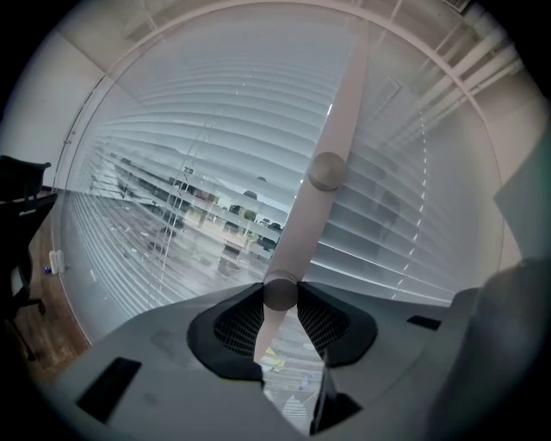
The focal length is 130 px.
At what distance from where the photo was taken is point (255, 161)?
5.21 inches

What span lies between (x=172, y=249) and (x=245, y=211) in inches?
4.36

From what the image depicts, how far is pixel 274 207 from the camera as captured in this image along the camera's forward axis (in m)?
0.131

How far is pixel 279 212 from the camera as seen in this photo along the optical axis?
0.131 metres

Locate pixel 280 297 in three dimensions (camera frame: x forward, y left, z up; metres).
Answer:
(0.093, -0.003, -0.061)

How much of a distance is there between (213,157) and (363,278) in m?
0.225

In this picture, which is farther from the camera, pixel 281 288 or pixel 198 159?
pixel 198 159

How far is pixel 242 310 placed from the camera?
0.226 ft

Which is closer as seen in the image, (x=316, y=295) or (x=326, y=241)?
(x=316, y=295)

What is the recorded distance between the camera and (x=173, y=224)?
13.8cm

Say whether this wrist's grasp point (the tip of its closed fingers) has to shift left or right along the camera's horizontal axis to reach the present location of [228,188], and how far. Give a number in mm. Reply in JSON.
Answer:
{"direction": "left", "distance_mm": 60}

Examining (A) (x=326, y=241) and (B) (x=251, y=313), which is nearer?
(B) (x=251, y=313)

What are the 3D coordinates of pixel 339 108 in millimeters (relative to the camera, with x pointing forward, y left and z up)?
(111, -71, 126)

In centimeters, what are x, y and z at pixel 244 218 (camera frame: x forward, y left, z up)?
(13.4, 3.4, 0.2)

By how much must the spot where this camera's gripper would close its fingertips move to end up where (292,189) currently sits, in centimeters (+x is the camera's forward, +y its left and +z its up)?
(2.0, -0.8, 8.4)

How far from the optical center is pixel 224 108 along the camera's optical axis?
13.6 cm

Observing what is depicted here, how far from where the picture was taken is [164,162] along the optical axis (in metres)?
0.137

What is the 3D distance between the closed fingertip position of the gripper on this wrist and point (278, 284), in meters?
0.019

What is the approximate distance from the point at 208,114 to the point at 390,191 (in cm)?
25.3

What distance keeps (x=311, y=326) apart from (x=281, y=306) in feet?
0.090

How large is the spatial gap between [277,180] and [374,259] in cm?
14.1

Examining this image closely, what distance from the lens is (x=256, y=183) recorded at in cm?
13.2

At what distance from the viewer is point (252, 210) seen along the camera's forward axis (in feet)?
0.437

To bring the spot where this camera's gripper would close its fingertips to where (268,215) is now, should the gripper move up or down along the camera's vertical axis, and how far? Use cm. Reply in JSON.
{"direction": "up", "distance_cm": 5.8}

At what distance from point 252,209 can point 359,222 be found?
0.375ft
